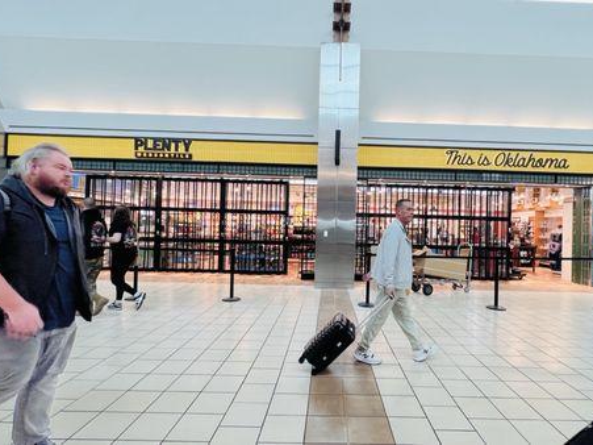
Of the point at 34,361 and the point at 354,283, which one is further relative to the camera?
the point at 354,283

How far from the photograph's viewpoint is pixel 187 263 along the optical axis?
37.5ft

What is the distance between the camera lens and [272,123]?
380 inches

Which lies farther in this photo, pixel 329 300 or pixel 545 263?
pixel 545 263

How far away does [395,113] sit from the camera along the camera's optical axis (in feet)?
31.5

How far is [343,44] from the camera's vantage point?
8.87 m

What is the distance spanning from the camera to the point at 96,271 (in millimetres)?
6260

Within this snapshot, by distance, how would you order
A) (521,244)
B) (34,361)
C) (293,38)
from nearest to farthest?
(34,361), (293,38), (521,244)

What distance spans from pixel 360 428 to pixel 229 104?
8.45 m

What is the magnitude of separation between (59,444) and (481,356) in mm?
3794

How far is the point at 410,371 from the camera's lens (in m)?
3.84

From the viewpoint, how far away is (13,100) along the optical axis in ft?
33.3

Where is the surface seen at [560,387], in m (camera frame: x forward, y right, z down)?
(3.43, 2.30, 1.44)

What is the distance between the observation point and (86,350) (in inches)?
179

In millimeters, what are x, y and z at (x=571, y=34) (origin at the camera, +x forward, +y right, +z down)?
(8521, 5955, -4066)

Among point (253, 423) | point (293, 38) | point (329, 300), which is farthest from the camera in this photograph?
point (293, 38)

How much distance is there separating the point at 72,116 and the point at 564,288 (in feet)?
39.7

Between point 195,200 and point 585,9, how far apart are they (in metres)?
10.2

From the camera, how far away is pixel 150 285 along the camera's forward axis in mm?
9164

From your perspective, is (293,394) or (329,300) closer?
(293,394)

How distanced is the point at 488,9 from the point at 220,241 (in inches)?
323

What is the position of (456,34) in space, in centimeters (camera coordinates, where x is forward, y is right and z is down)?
(876, 349, -407)

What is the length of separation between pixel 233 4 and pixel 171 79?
2.13 metres
